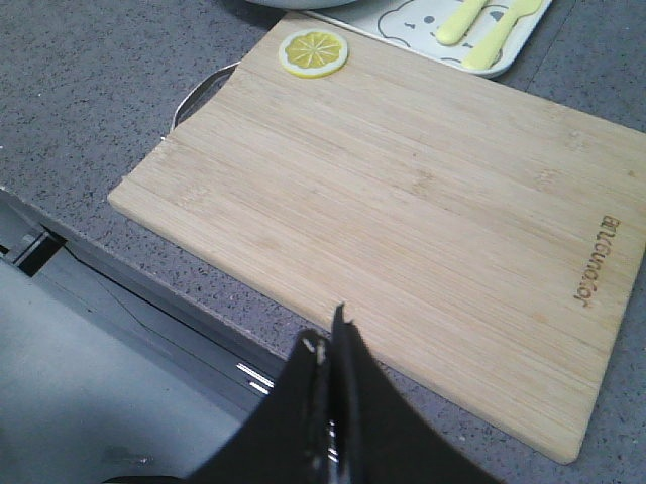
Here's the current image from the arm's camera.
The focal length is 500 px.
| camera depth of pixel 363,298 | 30.4 cm |
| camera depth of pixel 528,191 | 33.8 cm |
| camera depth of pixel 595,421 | 27.7 cm |
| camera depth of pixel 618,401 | 28.2 cm |
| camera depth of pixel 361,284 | 30.8 cm |
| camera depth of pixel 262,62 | 41.7 cm |
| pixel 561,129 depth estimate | 36.4 cm |
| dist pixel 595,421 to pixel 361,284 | 14.8 cm |
